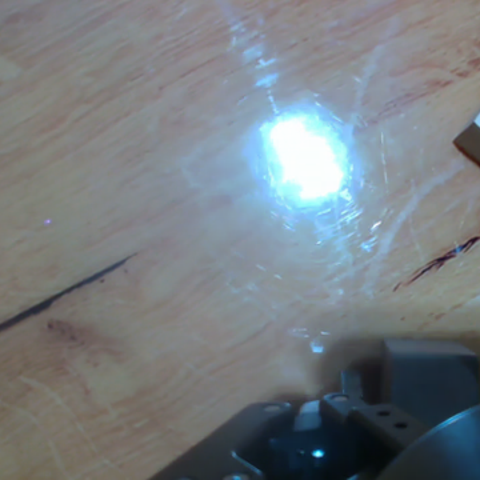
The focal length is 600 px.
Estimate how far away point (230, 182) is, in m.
0.23
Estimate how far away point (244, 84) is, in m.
0.23
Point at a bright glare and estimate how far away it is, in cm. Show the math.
Location: (308, 148)
Edges: (299, 116), (317, 199)
Span in the image = √((317 − 299)² + (199 − 116)²) = 85 px
True span ≈ 3.2 cm
Distance = focal length × true span / span in the image = 600 × 3.2 / 85 = 22.6 cm
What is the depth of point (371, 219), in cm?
22.9
